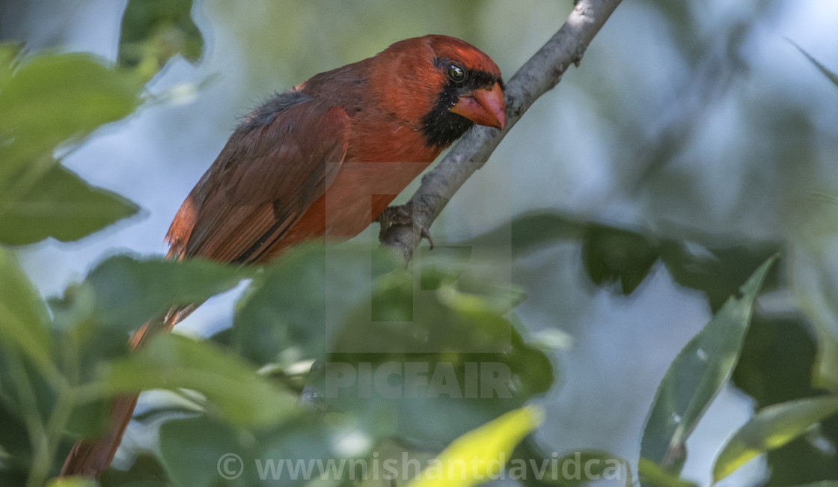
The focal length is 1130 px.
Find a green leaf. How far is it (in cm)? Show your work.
Pixel: (697, 378)
Edges: (650, 460), (773, 257)
Apparent size = √((773 − 650)² + (460 − 257)²) = 237 px
Real size ≈ 8.0 cm
Distance = focal length × real size / apparent size = 1130 × 8.0 / 237 = 38.1 cm
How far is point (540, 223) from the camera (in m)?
0.532
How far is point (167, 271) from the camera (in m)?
0.324
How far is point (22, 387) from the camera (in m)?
0.328
